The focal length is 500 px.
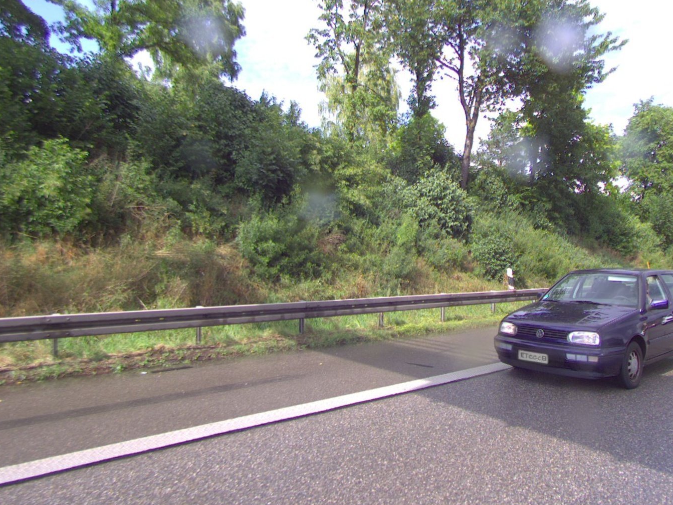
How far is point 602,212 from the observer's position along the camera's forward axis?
1104 inches

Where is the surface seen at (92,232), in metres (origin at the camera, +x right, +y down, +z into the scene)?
(-5.53, -0.42, 11.73)

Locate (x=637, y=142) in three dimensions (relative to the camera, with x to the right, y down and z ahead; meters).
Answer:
(20.94, -7.33, 33.15)

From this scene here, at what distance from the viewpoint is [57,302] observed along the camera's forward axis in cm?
967

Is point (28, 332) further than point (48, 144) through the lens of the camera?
No

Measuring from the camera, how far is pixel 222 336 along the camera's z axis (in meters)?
8.83

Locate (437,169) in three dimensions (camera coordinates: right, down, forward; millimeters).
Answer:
(4317, -3377, 20799)

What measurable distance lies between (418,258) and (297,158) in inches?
197

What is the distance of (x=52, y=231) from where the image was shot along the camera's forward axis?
11.2m

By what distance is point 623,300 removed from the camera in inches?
292

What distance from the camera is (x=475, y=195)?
21.9m

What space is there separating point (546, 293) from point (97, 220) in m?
9.77

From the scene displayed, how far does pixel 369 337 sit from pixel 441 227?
10.3 metres

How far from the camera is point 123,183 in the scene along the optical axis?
1234 centimetres

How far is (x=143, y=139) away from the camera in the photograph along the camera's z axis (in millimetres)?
13135

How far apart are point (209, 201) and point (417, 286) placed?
644 cm

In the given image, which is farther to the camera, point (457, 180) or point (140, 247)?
point (457, 180)

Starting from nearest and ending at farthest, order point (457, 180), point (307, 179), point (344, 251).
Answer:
point (344, 251)
point (307, 179)
point (457, 180)

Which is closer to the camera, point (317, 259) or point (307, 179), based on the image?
point (317, 259)

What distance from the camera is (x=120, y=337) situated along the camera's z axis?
8.98 metres

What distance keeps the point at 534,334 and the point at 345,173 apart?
11.3 m

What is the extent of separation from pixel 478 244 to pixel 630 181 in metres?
23.8

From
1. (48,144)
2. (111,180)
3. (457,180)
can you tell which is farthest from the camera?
(457,180)
